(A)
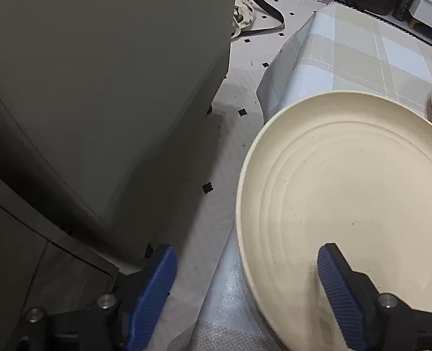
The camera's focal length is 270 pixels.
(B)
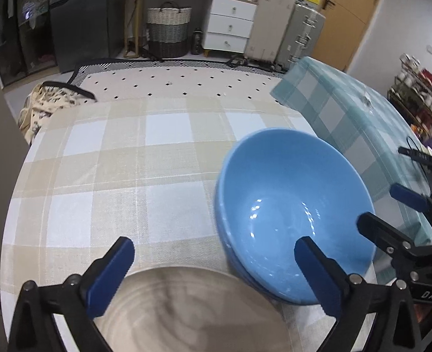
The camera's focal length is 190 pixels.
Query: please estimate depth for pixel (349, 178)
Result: Approx. 17.8 cm.
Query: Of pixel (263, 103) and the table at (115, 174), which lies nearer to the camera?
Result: The table at (115, 174).
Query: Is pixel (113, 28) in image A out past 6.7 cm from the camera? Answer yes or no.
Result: Yes.
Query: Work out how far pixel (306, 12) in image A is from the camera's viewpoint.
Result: Approx. 101.8 cm.
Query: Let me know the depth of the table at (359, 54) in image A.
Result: Approx. 24.8 cm.
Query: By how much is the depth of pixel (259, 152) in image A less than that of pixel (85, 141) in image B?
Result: 11.9 cm.
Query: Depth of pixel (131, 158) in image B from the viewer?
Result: Approx. 26.2 cm.
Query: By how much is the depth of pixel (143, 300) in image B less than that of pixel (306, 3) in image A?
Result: 92.2 cm.
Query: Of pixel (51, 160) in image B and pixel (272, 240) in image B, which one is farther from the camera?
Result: Pixel (51, 160) in image B.
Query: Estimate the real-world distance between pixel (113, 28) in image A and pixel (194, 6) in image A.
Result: Approx. 15.5 cm.
